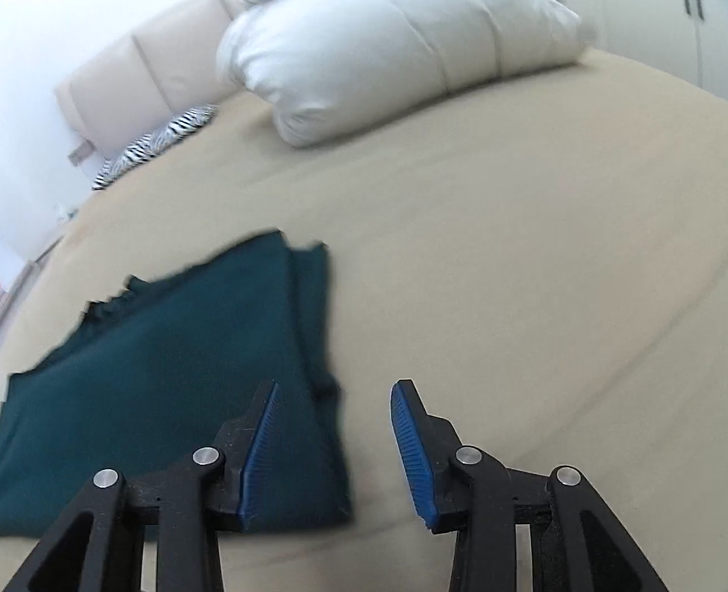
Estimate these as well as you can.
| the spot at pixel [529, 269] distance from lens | 18.6 centimetres |
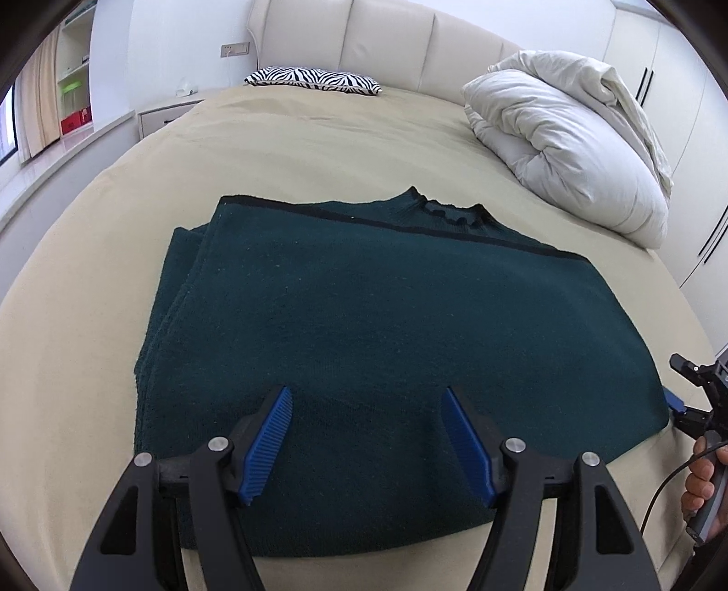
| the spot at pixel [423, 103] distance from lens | 106.5 centimetres |
